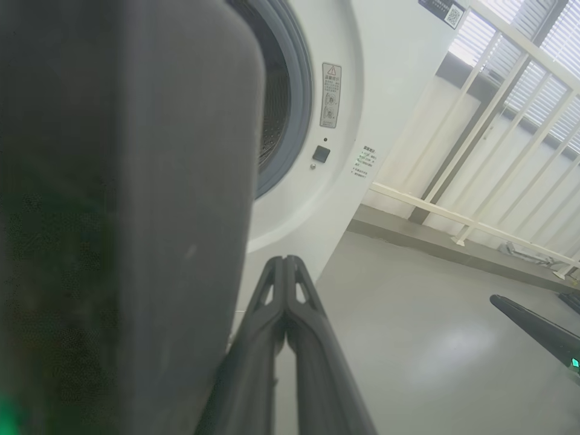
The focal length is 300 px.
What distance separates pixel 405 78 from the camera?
15.18 inches

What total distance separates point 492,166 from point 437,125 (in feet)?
1.186

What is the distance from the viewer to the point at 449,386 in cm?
78.9

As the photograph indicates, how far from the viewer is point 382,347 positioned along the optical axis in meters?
0.823

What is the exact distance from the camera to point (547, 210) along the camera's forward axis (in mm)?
1510

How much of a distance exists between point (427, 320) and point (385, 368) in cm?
34.0

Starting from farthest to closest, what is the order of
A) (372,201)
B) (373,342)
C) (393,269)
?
(372,201) > (393,269) > (373,342)

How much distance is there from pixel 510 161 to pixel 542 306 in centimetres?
75.5

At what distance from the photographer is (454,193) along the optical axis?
1.436 metres

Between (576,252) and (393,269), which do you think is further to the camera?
(576,252)

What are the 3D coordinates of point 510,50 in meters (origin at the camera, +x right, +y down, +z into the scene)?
(0.851, -0.646, 1.103)

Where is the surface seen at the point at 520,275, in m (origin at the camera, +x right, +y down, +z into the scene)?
(1.248, 0.314, 1.593)

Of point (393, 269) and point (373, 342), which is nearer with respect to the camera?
point (373, 342)

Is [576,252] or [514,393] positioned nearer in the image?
[514,393]

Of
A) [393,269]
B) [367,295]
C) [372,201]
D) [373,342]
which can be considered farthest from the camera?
[372,201]

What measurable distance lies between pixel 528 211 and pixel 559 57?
0.722 m

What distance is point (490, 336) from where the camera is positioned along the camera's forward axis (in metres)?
1.072

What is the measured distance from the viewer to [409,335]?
0.910 metres

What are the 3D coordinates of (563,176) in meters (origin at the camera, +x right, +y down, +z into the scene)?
(1.334, -0.198, 1.406)

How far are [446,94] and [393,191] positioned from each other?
46.3cm

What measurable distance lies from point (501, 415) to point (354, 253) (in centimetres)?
66.0

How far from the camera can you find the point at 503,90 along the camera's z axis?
1.170 metres

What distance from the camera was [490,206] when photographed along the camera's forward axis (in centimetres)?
147.4
